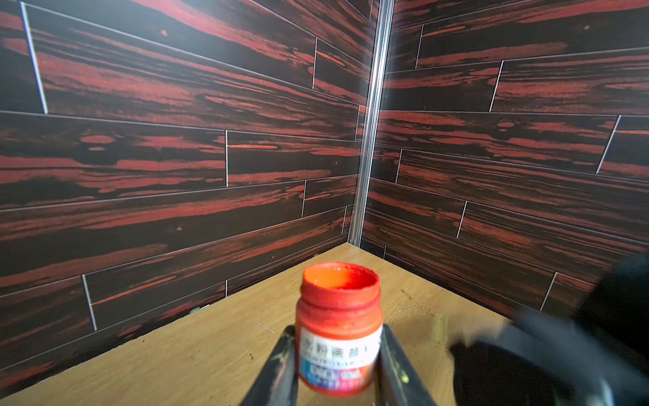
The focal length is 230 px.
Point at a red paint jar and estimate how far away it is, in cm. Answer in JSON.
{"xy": [339, 315], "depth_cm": 7.4}
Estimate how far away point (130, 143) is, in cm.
34.7
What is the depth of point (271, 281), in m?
0.623
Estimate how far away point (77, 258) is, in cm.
33.9
